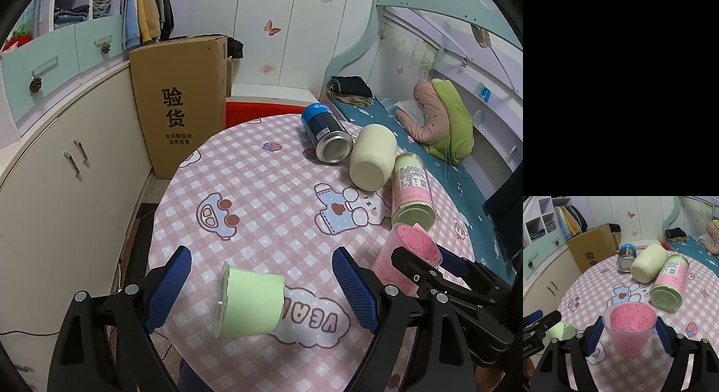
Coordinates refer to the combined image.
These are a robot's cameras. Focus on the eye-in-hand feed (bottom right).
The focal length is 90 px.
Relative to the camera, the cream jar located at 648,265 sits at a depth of 19.8 cm.
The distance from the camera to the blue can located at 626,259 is 25.4 cm.
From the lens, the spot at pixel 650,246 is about 23.3 cm away.
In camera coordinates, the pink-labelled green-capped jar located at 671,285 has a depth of 13.4 cm.
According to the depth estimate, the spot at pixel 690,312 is 15.5 cm from the camera.
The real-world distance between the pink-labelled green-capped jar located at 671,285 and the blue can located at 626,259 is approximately 16.0 cm.
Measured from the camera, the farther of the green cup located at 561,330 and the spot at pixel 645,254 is the spot at pixel 645,254.
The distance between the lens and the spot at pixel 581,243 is 82.0 cm.
